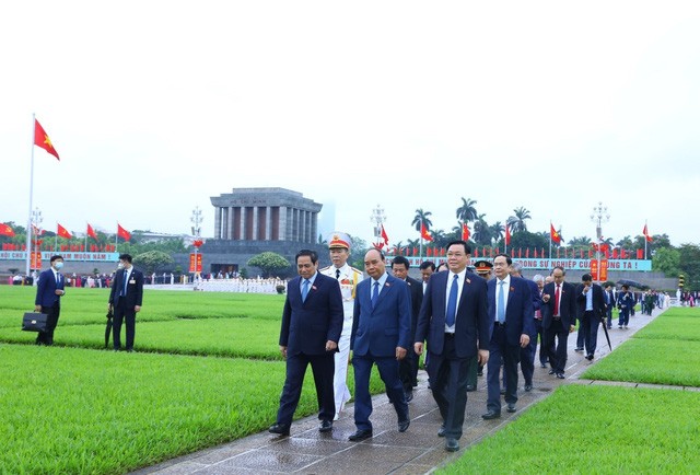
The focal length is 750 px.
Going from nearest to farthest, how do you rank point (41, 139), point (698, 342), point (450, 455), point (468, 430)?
point (450, 455), point (468, 430), point (698, 342), point (41, 139)

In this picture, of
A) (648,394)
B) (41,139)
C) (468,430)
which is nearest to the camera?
(468,430)

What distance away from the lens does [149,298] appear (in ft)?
117

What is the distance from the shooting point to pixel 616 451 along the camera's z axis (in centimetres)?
585

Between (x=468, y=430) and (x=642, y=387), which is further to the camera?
(x=642, y=387)

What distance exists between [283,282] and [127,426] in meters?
52.1

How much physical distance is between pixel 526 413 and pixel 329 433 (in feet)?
7.48

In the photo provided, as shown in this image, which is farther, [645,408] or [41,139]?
[41,139]

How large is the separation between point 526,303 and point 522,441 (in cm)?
269

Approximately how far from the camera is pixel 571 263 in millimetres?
72562

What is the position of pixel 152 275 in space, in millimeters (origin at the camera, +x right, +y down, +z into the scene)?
(-19728, 3771, 75000)

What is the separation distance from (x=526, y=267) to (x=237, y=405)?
70438 mm

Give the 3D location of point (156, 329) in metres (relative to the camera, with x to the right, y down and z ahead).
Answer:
(-4.39, 2.10, 17.08)

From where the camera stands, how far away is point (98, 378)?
9070mm

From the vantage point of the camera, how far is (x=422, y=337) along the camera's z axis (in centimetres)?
673

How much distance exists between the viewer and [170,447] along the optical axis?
231 inches

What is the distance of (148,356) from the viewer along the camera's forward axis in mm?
11883

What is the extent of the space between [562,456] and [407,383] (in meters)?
3.51

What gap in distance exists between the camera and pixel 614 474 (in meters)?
5.09

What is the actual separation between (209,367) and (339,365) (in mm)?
3554

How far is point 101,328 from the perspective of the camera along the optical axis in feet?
54.9

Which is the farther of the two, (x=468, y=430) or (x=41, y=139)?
(x=41, y=139)

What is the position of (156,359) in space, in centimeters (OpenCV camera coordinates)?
(-294, 186, 1142)
